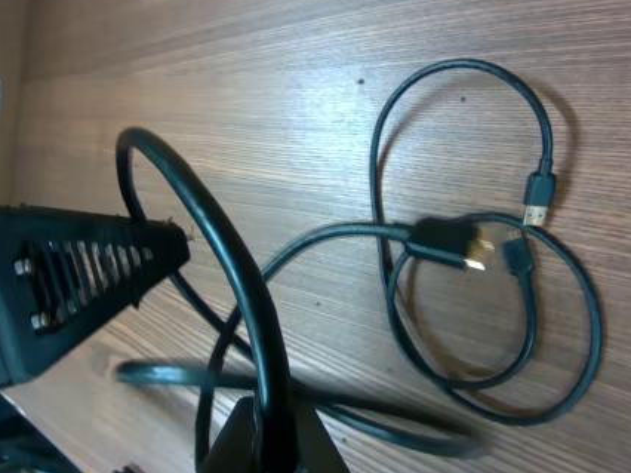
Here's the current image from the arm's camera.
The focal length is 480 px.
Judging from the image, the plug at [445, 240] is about 5 centimetres long.
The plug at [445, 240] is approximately 3 centimetres in width.
